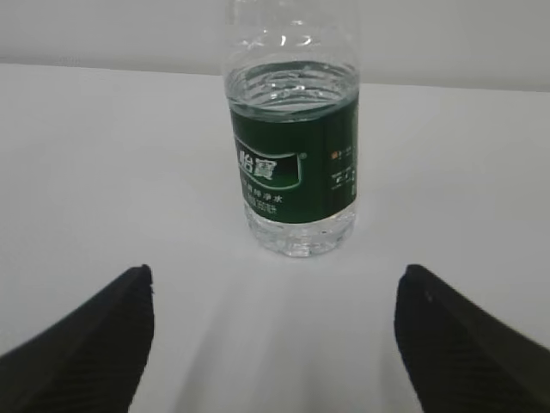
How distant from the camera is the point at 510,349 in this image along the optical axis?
2.99 inches

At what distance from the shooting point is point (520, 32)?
0.355 metres

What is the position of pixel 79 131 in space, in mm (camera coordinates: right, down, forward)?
(-160, -48, 344)

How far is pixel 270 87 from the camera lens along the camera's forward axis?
0.171 m

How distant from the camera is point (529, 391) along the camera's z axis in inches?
2.47

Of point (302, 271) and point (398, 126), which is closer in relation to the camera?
point (302, 271)

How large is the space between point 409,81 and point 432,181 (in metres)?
0.168

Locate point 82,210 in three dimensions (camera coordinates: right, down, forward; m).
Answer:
(-0.120, 0.012, 0.263)

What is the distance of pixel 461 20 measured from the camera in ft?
1.178

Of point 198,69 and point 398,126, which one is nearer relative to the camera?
point 398,126

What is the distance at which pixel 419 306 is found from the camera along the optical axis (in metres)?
0.102

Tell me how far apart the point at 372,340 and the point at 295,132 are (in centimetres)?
9.4

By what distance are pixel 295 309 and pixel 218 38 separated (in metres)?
0.315

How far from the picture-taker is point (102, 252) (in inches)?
9.12

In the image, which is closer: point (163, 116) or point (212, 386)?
point (212, 386)

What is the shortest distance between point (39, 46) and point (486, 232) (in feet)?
1.608

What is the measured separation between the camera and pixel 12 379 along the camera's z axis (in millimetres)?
68
